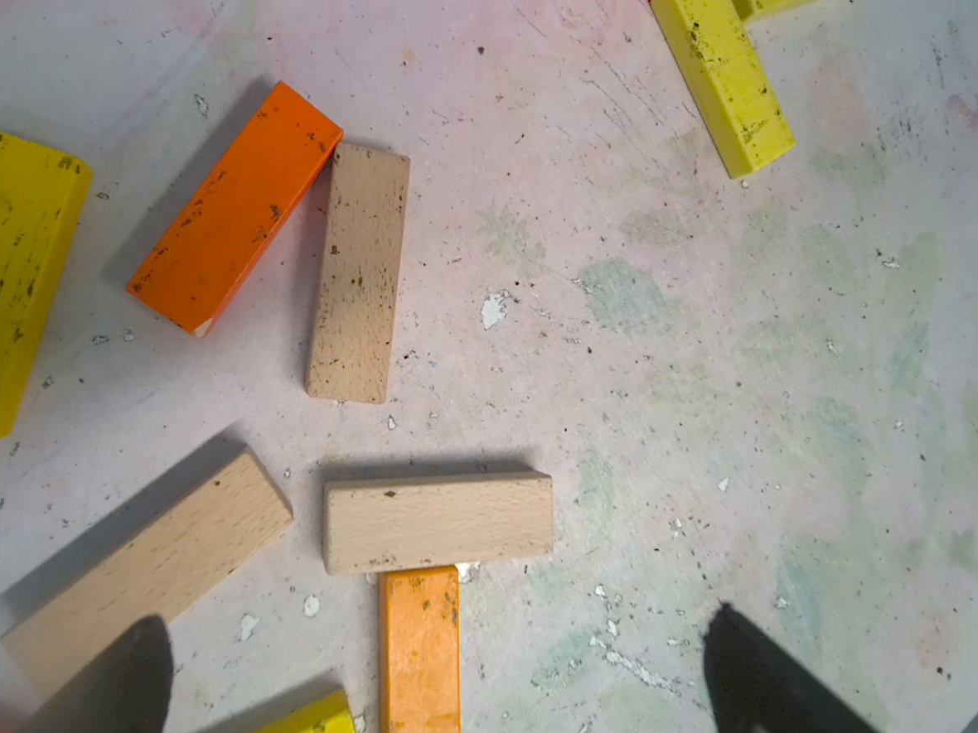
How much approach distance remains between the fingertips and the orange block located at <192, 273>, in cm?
11 centimeters
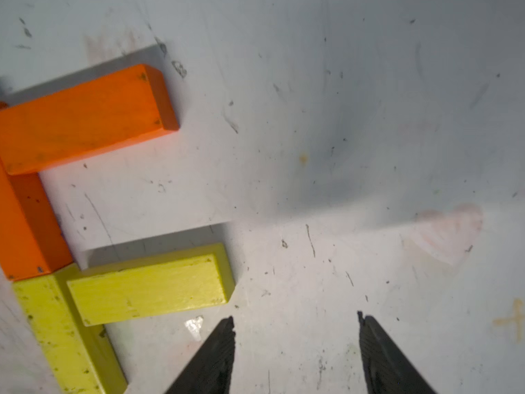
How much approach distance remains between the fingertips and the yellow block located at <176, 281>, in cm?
3 centimeters
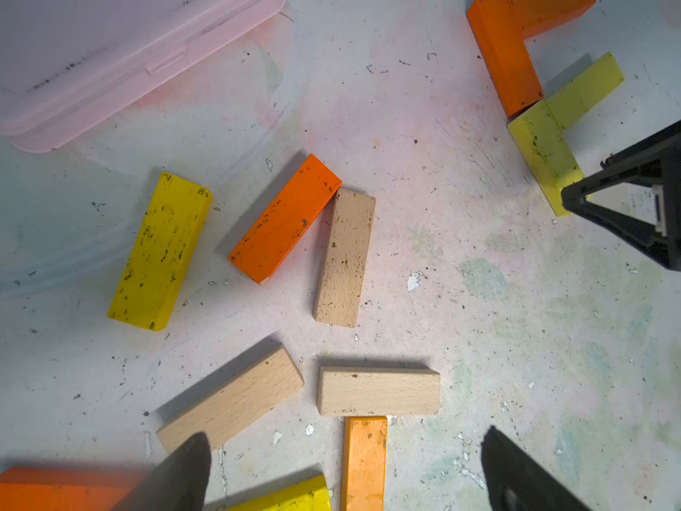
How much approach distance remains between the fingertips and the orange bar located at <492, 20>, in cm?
23 centimeters
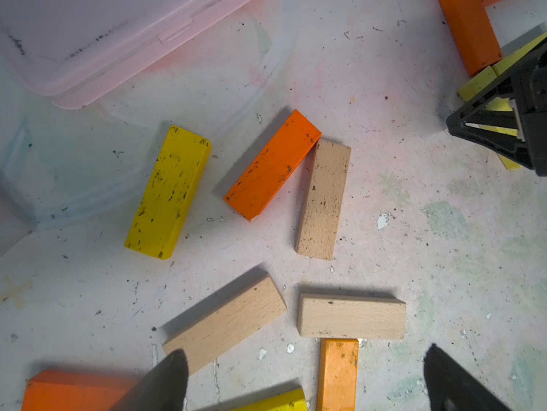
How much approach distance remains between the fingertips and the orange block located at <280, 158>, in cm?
13 centimeters
